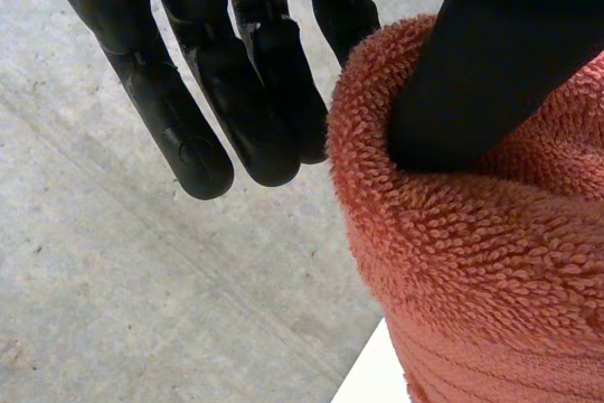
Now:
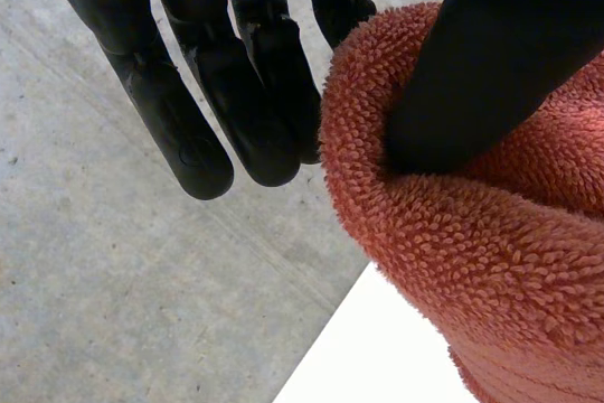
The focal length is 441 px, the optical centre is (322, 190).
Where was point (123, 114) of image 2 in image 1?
[139, 200]
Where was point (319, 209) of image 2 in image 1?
[323, 282]
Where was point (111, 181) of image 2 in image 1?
[127, 265]
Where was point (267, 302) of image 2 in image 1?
[276, 376]
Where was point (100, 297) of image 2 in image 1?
[116, 378]
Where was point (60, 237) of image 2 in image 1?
[80, 321]
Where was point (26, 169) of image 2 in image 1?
[49, 257]
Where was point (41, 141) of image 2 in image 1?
[64, 230]
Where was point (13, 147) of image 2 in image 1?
[38, 236]
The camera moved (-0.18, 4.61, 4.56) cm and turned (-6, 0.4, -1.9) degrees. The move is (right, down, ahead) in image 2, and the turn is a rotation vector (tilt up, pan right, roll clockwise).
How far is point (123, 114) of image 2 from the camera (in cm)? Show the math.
In image 1: (139, 200)
Lens distortion: small
With the camera's turn undone = (139, 200) rotated by (6, -0.4, 1.9) degrees = (135, 148)
Shift in y = 148 − 114 = 34 px
Pixels from centre = 148 − 190 = -42 px
Depth = (focal length × move down − pixels from centre × move ahead) ÷ shift = (441 × 4.61 − (-42) × 4.56) ÷ 34 = (2033.01 − (-191.52)) ÷ 34 = 2224.53 ÷ 34 = 65.4 cm
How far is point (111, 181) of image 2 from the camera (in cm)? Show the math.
In image 1: (127, 265)
Lens distortion: small
With the camera's turn undone = (127, 265) rotated by (6, -0.4, 1.9) degrees = (124, 212)
Shift in y = 212 − 181 = 31 px
Pixels from centre = 212 − 190 = 22 px
Depth = (focal length × move down − pixels from centre × move ahead) ÷ shift = (441 × 4.61 − 22 × 4.56) ÷ 31 = (2033.01 − 100.32) ÷ 31 = 1932.69 ÷ 31 = 62.3 cm
